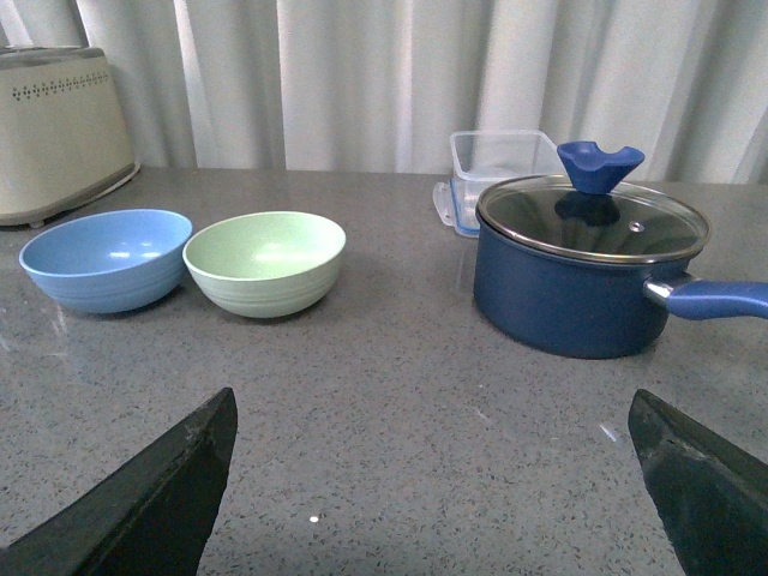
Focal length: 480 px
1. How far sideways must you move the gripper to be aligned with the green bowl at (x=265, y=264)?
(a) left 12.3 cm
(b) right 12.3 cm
a
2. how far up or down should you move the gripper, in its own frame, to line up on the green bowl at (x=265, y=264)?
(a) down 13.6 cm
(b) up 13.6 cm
a
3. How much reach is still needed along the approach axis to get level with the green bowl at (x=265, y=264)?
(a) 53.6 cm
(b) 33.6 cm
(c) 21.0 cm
b
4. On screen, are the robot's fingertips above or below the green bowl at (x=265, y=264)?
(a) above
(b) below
b
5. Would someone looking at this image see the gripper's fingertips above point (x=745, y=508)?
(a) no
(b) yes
b
